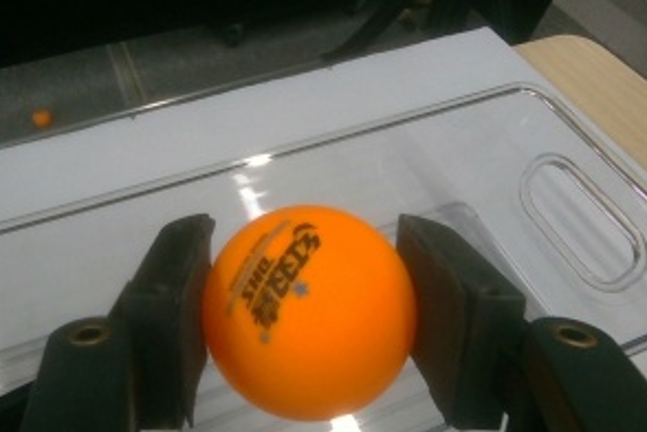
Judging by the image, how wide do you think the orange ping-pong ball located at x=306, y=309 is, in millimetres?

36 millimetres

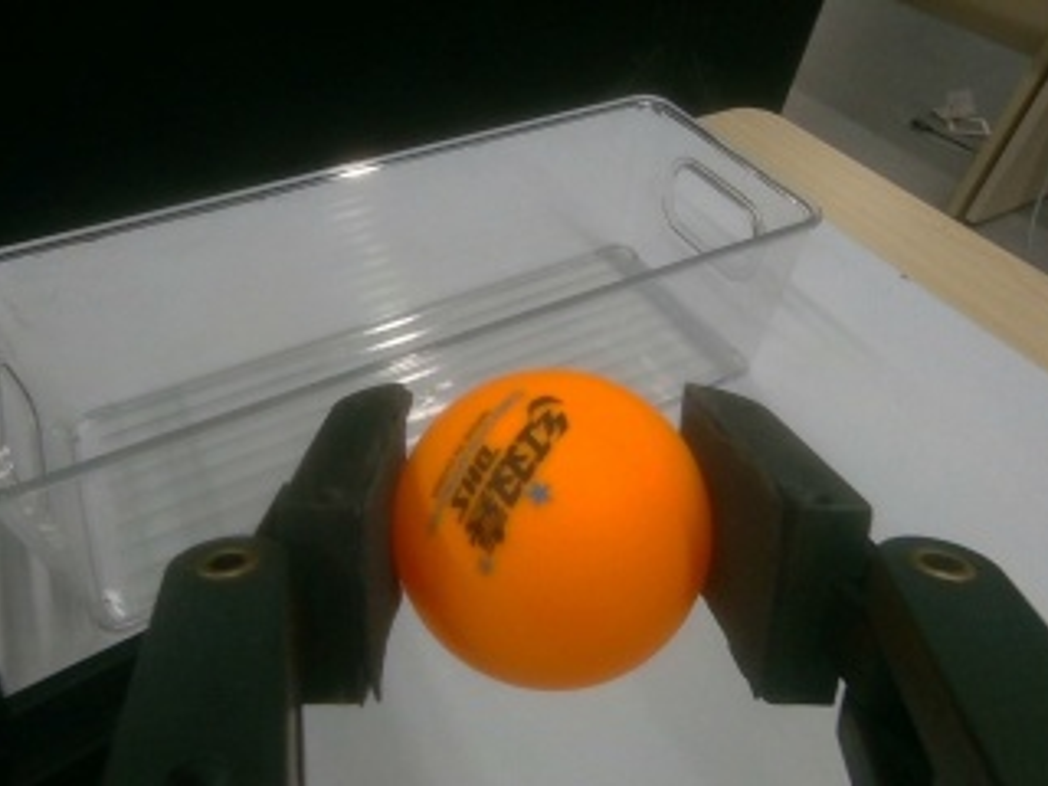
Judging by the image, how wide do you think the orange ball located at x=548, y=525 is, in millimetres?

36 millimetres

